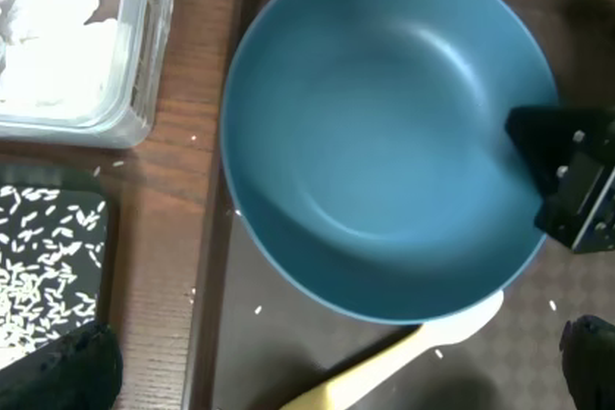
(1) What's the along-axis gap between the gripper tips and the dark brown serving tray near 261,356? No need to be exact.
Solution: 14 cm
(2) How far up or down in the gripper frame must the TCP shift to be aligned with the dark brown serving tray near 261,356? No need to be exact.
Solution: 15 cm down
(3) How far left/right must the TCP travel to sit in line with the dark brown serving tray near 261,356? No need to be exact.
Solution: 5 cm to the left
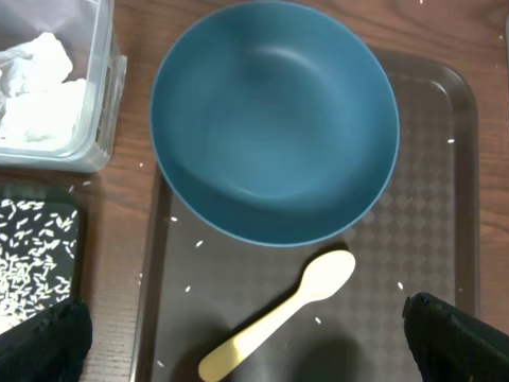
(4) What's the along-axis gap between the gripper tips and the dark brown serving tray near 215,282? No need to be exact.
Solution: 16 cm
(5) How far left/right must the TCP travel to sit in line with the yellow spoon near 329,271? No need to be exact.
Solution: 7 cm to the right
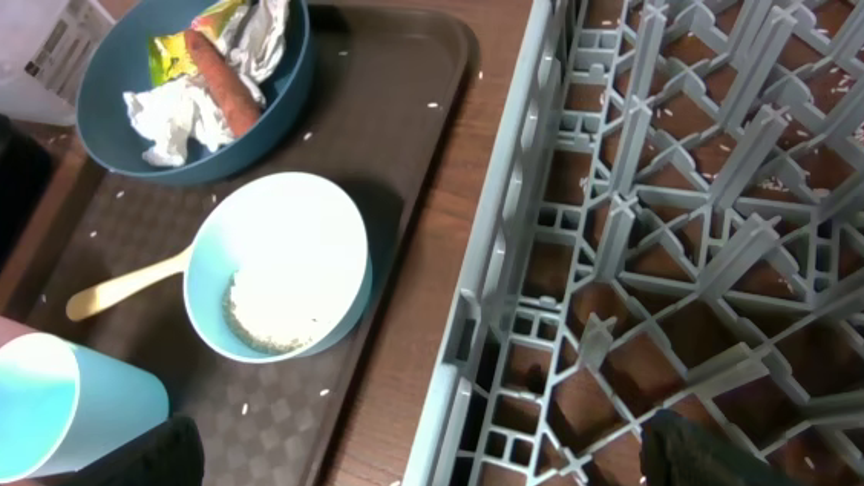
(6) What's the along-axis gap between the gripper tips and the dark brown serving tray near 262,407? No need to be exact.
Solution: 18 cm
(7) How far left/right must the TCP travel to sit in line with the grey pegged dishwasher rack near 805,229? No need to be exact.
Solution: 20 cm to the right
